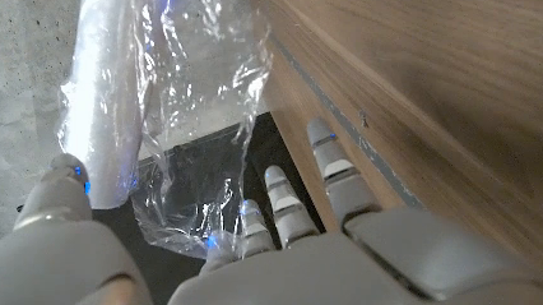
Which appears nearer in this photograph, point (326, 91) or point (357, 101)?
point (357, 101)

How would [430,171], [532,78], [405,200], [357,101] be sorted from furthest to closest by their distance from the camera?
[357,101] > [405,200] > [430,171] > [532,78]

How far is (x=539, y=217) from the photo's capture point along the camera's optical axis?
184mm

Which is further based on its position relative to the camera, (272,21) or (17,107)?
(17,107)

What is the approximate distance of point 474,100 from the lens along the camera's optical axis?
211 millimetres

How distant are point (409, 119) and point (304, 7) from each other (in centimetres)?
26.0

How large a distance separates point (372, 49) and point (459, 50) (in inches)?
3.97

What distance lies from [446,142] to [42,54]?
3.198ft

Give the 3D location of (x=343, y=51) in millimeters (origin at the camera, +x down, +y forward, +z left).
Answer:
(-105, 366, -77)

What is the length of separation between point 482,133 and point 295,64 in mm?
395

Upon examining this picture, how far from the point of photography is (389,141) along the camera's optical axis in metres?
0.309

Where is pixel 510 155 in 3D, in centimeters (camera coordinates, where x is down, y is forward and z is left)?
(0.3, 19.4, -13.1)

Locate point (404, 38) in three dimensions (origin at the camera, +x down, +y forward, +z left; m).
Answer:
(-0.080, 0.262, -0.100)

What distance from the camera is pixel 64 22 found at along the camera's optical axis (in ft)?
2.386

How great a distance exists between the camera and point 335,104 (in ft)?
1.377

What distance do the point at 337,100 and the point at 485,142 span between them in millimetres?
218

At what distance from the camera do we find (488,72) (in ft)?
0.650

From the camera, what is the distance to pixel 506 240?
0.676 feet

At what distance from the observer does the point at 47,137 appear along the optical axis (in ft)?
2.817

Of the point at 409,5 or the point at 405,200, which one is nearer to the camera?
the point at 409,5

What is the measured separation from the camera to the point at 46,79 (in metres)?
0.777

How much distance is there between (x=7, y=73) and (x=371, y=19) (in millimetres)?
984

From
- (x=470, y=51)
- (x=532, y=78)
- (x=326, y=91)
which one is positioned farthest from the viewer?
(x=326, y=91)
